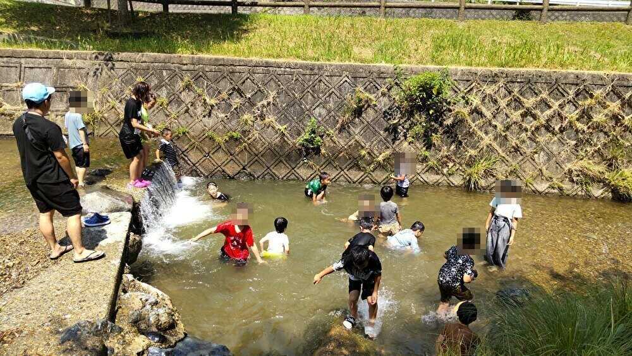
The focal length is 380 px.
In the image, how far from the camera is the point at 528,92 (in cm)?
1032

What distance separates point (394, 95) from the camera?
34.6 ft

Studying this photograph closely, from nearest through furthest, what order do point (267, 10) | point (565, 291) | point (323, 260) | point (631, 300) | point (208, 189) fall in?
point (631, 300), point (565, 291), point (323, 260), point (208, 189), point (267, 10)

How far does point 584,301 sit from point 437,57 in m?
8.75

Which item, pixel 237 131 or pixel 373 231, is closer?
pixel 373 231

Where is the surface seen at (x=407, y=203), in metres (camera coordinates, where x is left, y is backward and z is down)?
(-2.31, -9.52, 0.65)

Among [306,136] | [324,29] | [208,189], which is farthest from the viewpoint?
[324,29]

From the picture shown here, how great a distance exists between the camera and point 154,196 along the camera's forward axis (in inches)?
301

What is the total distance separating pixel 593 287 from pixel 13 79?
14.0m

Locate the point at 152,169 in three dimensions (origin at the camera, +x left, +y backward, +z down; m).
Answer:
(3.67, -8.52, -0.18)

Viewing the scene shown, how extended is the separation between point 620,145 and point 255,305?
1053 cm

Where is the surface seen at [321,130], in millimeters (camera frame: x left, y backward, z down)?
(-150, -10625, -1327)

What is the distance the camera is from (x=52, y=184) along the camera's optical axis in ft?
14.0

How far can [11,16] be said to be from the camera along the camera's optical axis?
1392 centimetres

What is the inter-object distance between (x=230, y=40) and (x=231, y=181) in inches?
219

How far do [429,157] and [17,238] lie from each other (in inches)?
364

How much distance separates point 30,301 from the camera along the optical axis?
3998 mm

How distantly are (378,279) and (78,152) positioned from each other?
560 cm

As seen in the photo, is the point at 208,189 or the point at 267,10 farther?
the point at 267,10

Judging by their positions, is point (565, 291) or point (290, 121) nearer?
point (565, 291)

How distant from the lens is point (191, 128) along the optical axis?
35.4 ft

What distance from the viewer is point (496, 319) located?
14.7 feet

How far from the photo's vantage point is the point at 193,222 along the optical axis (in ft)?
26.1
